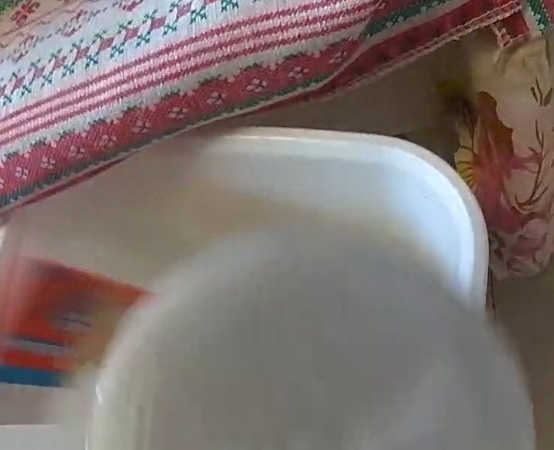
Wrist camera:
point-to-point distance point [498, 43]–the floral cloth at [525, 153]: 6.9 centimetres
point [125, 29]–point [295, 147] distance: 8.2 centimetres
camera distance difference point [436, 100] vs point [498, 43]: 9.5 centimetres
depth at the floral cloth at [525, 153]: 21.9 centimetres
